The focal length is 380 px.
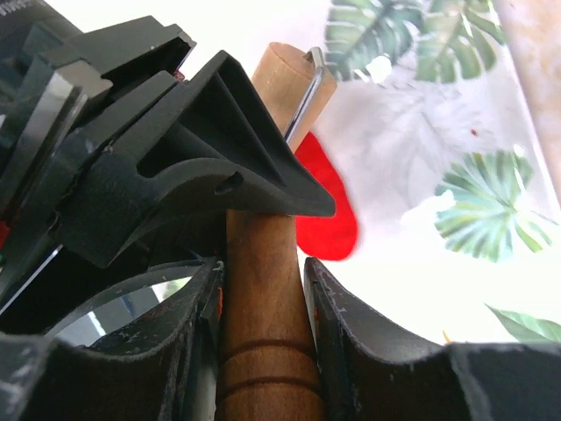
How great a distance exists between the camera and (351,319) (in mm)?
86

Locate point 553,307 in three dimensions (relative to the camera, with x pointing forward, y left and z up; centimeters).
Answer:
(23.4, -17.1, -6.0)

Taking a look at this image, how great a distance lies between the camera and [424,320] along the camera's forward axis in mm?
269

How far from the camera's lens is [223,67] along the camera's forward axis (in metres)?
0.134

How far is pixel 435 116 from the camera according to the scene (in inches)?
8.95

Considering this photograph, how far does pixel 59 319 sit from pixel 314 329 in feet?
0.242

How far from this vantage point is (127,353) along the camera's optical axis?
60mm

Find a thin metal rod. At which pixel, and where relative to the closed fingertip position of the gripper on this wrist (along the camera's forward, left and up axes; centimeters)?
[312, 86], offset (1.4, -1.9, 7.5)

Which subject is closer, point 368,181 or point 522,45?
point 522,45

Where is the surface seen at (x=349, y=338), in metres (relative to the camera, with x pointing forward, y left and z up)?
(0.072, -0.013, -0.025)

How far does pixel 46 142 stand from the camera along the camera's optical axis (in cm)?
6.4

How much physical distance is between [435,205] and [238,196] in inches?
6.78

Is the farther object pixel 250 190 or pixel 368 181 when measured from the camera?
pixel 368 181

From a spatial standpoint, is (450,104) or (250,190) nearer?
(250,190)

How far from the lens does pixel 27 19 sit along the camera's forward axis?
92 millimetres

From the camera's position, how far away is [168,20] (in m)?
0.273

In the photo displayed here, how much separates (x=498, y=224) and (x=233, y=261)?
182 millimetres

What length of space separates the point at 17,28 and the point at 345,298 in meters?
0.104
